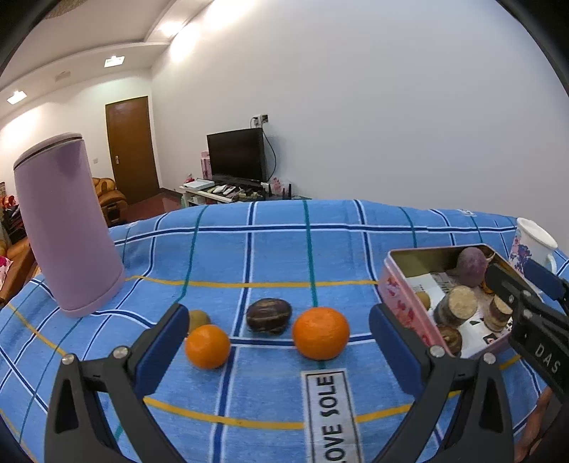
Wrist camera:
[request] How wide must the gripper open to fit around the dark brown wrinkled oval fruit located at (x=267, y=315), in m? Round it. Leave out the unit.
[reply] 0.04
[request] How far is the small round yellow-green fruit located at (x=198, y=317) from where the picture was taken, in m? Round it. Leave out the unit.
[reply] 0.18
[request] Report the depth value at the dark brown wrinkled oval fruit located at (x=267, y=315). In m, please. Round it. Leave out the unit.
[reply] 0.18
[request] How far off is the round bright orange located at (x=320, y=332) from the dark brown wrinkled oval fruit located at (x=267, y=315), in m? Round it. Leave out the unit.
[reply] 0.05
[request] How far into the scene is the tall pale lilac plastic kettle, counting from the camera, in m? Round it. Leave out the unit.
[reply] 0.21
